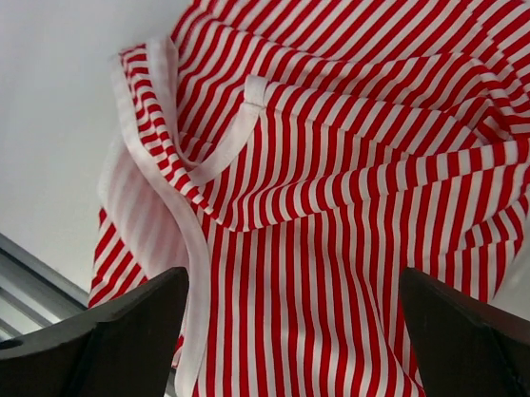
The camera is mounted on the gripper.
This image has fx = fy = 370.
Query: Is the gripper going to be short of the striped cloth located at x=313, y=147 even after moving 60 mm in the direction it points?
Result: Yes.
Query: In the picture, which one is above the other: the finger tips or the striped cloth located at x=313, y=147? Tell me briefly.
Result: In the picture, the striped cloth located at x=313, y=147 is above the finger tips.
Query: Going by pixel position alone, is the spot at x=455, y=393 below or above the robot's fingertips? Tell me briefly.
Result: The spot at x=455, y=393 appears below the robot's fingertips in the photo.
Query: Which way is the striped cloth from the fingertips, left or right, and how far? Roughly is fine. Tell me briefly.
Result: Something like 12 mm to the right.
